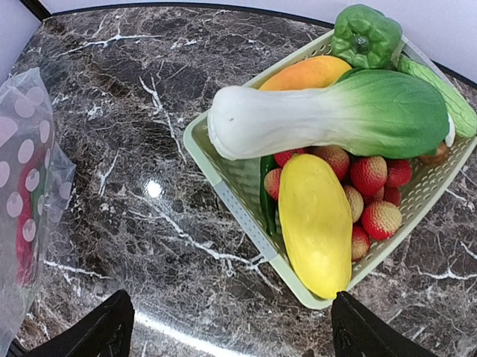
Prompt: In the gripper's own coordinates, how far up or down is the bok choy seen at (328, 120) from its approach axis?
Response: Up: 5.0 centimeters

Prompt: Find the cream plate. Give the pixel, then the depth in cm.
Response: Not in the image

